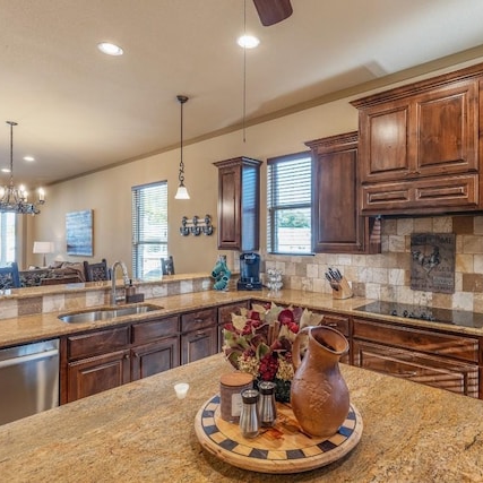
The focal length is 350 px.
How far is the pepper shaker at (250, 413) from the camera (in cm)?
93.1
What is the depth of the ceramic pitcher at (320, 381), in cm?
91.6
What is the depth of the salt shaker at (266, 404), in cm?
99.5
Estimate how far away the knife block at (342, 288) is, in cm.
328.7
